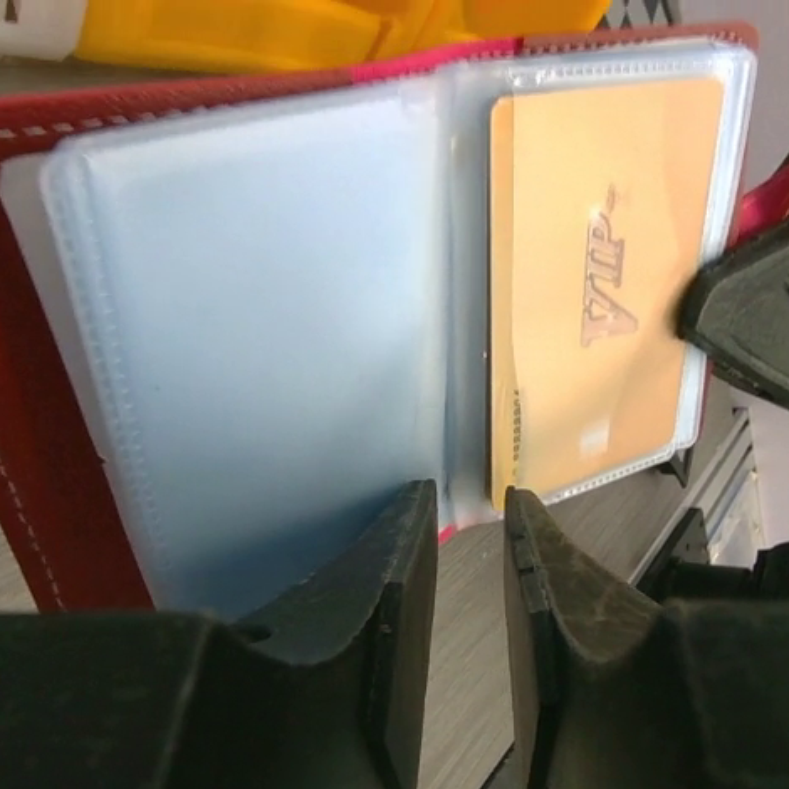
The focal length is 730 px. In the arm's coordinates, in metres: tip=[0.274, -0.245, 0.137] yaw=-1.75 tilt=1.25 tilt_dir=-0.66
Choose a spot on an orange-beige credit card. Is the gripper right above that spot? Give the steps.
Orange-beige credit card: pixel (596, 286)
Spot straight below the gripper: (462, 494)
Gap right in the image ≈ 0.006 m
Gap up in the image ≈ 0.041 m
Image right, in the arm's axes = (cos(yaw), sin(yaw)) = (cos(-1.75), sin(-1.75)) = (-0.178, -0.984)
Image up, in the arm's axes = (-sin(yaw), cos(yaw)) = (0.984, -0.178)
Move = gap right × image right + gap up × image up = 0.006 × (-0.178, -0.984) + 0.041 × (0.984, -0.178) = (0.039, -0.013) m
Goal = tip + move = (0.274, -0.245) + (0.039, -0.013) = (0.313, -0.258) m
Distance to move = √(0.039² + (-0.013)²) = 0.041 m
Lined up (within 0.02 m)? 0.041 ≥ 0.02, so no
